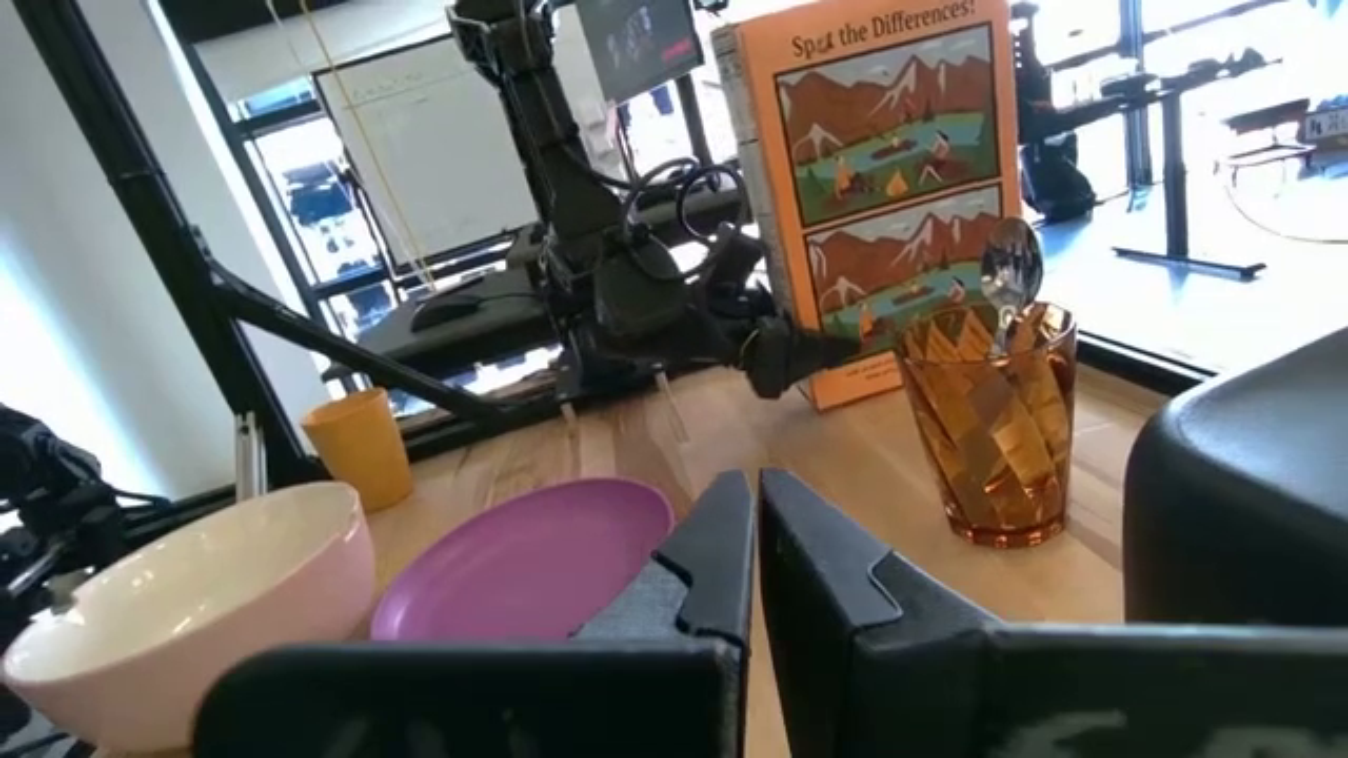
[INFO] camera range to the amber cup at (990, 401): 324 millimeters
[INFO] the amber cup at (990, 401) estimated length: 129 millimeters
